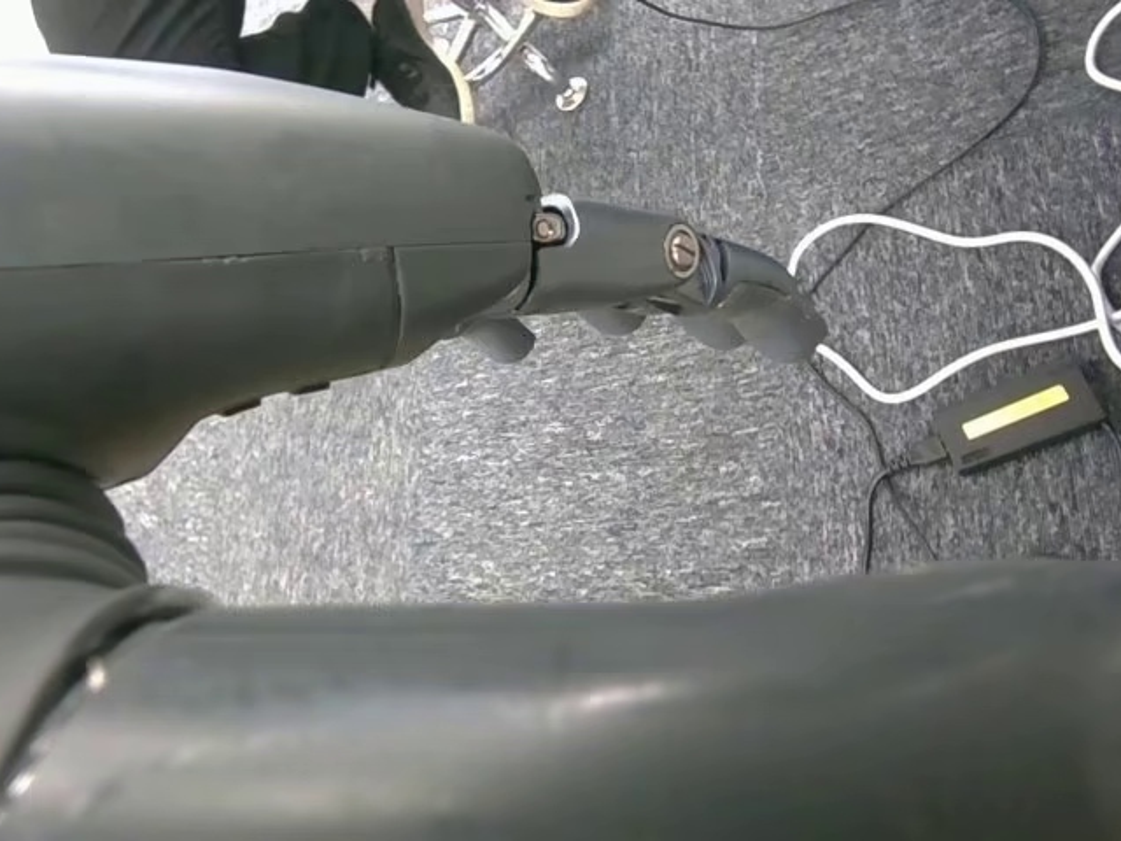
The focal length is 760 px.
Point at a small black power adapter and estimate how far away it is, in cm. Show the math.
Pixel: (1016, 416)
Opposite edges: (1004, 383), (1029, 450)
Apparent size = √((1029 - 1004)² + (450 - 383)²) = 72 px
Physical size ≈ 4.3 cm
Depth = focal length · physical size / apparent size = 760 · 4.3 / 72 = 45.4 cm
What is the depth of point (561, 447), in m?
0.60
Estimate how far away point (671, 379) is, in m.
0.57
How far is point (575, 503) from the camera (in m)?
0.59
